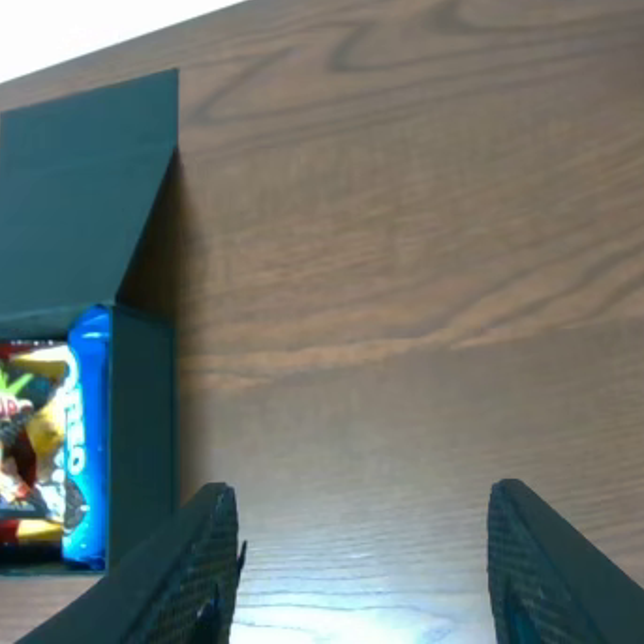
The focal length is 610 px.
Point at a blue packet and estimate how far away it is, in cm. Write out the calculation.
Location: (83, 547)
Edge pixels: (84, 563), (91, 308)
Span in the image = sqrt((91 - 84)^2 + (563 - 308)^2) = 255 px
Real span: about 17.3 cm
Depth = focal length * real span / span in the image = 610 * 17.3 / 255 = 41.4 cm
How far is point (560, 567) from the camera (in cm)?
6.7
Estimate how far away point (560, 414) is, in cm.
40.9
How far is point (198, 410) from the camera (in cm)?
48.3
